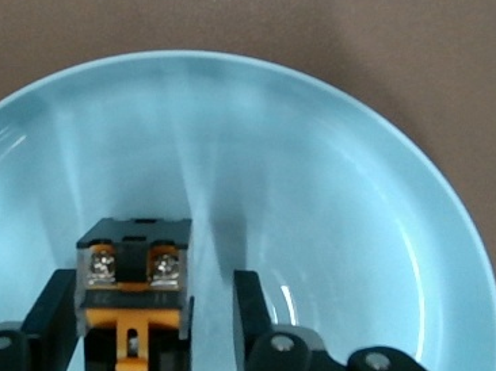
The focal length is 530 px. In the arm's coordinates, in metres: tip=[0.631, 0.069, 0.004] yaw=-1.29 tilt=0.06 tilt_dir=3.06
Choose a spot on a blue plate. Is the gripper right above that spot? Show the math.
Blue plate: pixel (301, 190)
Where the gripper would land: (154, 316)
Error right in the picture ≈ 0.046 m
Error up in the picture ≈ 0.040 m
Picture right, in the arm's axes = (cos(yaw), sin(yaw)) = (cos(-1.29), sin(-1.29)) = (0.277, -0.961)
Picture up, in the arm's axes = (-sin(yaw), cos(yaw)) = (0.961, 0.277)
Move = error right × picture right + error up × picture up = 0.046 × (0.277, -0.961) + 0.040 × (0.961, 0.277) = (0.051, -0.033) m
Goal = tip + move = (0.631, 0.069) + (0.051, -0.033) = (0.682, 0.036) m
Distance to move = √(0.051² + (-0.033)²) = 0.061 m
Lined up (within 0.02 m)? 0.061 ≥ 0.02, so no
